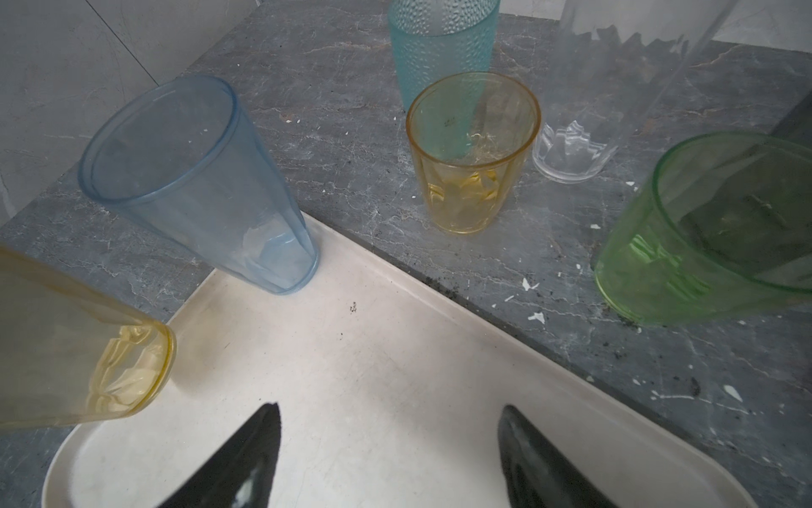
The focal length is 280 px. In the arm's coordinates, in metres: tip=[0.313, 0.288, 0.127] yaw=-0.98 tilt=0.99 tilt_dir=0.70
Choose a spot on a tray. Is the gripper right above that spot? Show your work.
Tray: pixel (393, 376)
Going straight down, the gripper lands at: (411, 421)
Offset right in the picture ≈ -0.012 m
Offset up in the picture ≈ 0.026 m
Picture right, in the arm's axes = (cos(yaw), sin(yaw)) = (cos(-0.98), sin(-0.98)) = (0.557, -0.830)
Picture up, in the arm's axes = (-sin(yaw), cos(yaw)) = (0.830, 0.557)
Move = offset right * picture right + offset up * picture up = -0.012 * (0.557, -0.830) + 0.026 * (0.830, 0.557) = (0.015, 0.024) m
Goal = tip + move = (0.313, 0.288) + (0.015, 0.024) = (0.328, 0.312) m
Distance to move = sqrt(0.015^2 + 0.024^2) = 0.028 m
Lined up (within 0.02 m)? 0.028 >= 0.02, so no
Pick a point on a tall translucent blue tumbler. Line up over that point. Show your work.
Tall translucent blue tumbler: pixel (458, 43)
Going straight down, the gripper lands at: (411, 421)
Offset right in the picture ≈ 0.049 m
Offset up in the picture ≈ 0.203 m
Picture right, in the arm's axes = (cos(yaw), sin(yaw)) = (cos(-0.98), sin(-0.98)) = (0.557, -0.830)
Picture up, in the arm's axes = (-sin(yaw), cos(yaw)) = (0.830, 0.557)
Move = offset right * picture right + offset up * picture up = 0.049 * (0.557, -0.830) + 0.203 * (0.830, 0.557) = (0.196, 0.072) m
Goal = tip + move = (0.313, 0.288) + (0.196, 0.072) = (0.509, 0.360) m
Distance to move = sqrt(0.196^2 + 0.072^2) = 0.209 m
Lined up already (within 0.02 m)? 0.209 >= 0.02, so no
